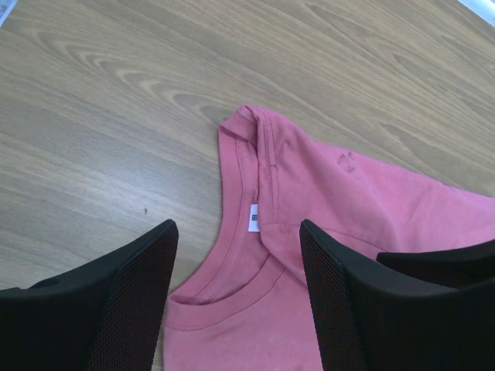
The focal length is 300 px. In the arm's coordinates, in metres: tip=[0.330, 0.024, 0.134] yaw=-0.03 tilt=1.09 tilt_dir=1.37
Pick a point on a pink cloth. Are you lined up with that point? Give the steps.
Pink cloth: at (240, 316)
Where the gripper would land if it went straight down: (199, 231)
Offset right in the picture ≈ 0.037 m
Offset up in the picture ≈ -0.074 m
Picture right, in the arm's axes = (cos(yaw), sin(yaw)) = (cos(-0.03), sin(-0.03)) = (1.000, -0.030)
Picture up, in the arm's axes = (-sin(yaw), cos(yaw)) = (0.030, 1.000)
Move = offset right × picture right + offset up × picture up = 0.037 × (1.000, -0.030) + (-0.074) × (0.030, 1.000) = (0.035, -0.075) m
New position = tip + move = (0.330, 0.024) + (0.035, -0.075) = (0.365, -0.051) m
Length of the move = √(0.035² + (-0.075)²) = 0.083 m
Lined up (within 0.02 m)? 0.083 ≥ 0.02, so no
